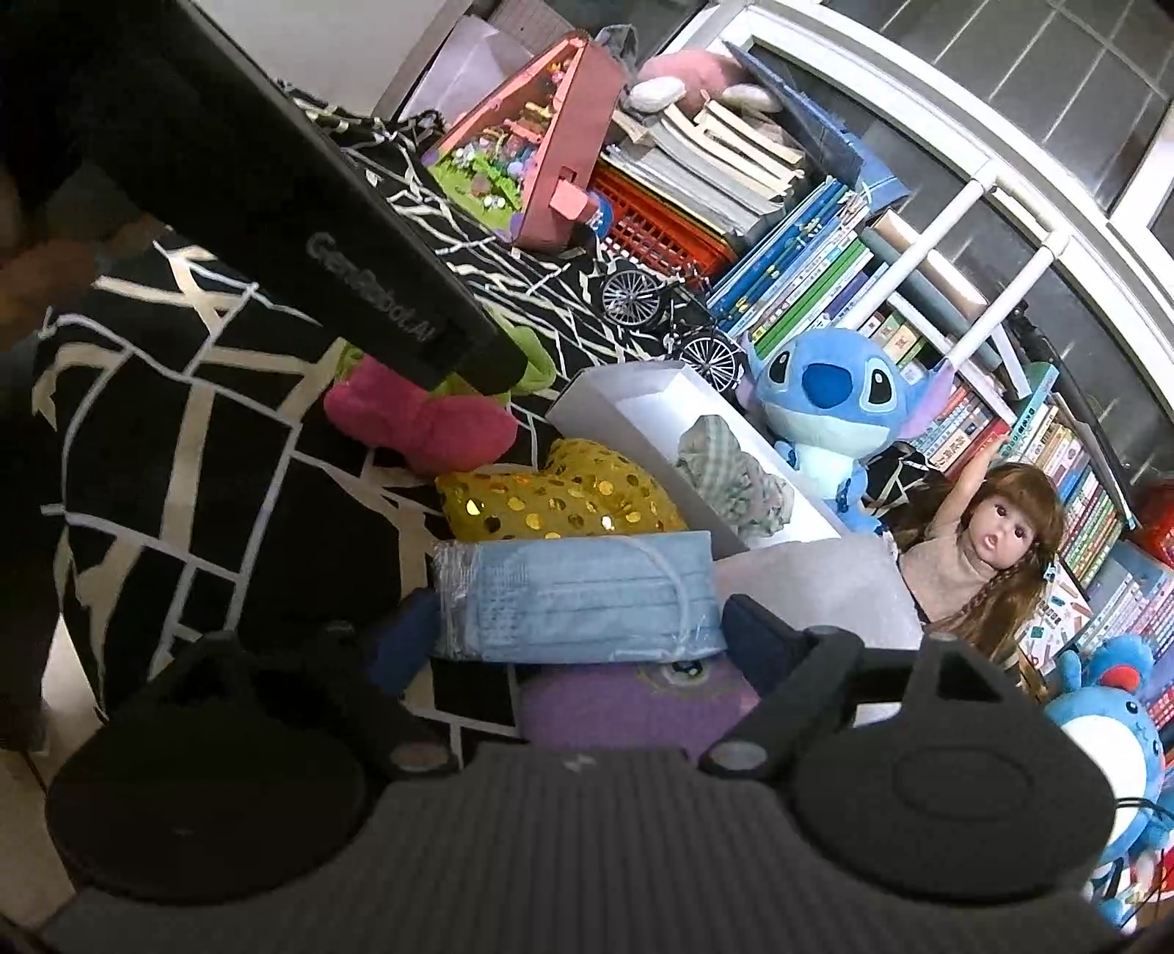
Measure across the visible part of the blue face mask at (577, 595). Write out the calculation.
Physical span ≈ 3.6 cm
Endpoints: (575, 538), (581, 663)
Span in pixels = √((581 - 575)² + (663 - 538)²) = 125 px
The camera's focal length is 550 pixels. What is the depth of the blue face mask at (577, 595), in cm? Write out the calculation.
Depth = focal length × physical span / span in pixels = 550 × 3.6 / 125 = 15.8 cm
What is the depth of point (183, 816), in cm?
4.0
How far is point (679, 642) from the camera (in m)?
0.143
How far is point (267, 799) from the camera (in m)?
0.047
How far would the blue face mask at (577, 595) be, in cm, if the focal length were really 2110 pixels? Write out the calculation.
Depth = focal length × physical span / span in pixels = 2110 × 3.6 / 125 = 60.8 cm
